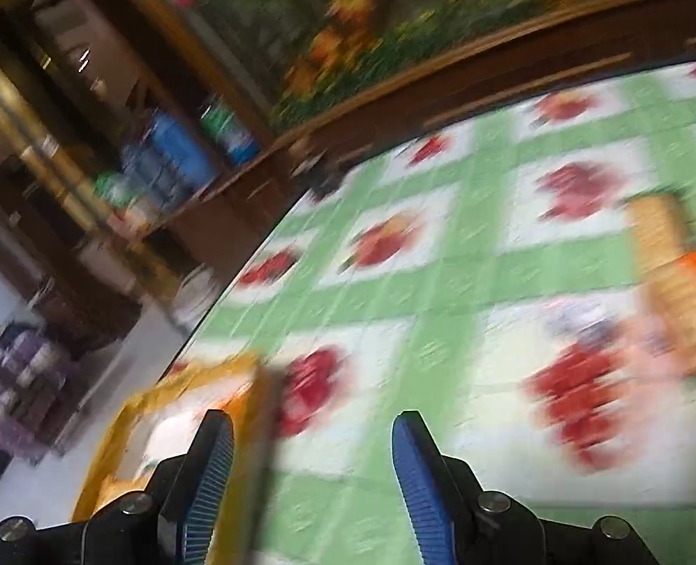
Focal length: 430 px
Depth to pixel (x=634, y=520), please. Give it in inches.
5.2 inches

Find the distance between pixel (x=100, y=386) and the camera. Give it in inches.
113.5 inches

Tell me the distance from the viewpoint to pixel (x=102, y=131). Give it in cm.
195.0 centimeters

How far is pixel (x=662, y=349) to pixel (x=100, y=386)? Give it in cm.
349.5 centimeters

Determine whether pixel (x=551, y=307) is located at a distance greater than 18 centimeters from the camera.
yep

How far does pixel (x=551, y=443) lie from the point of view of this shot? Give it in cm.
18.5 centimeters

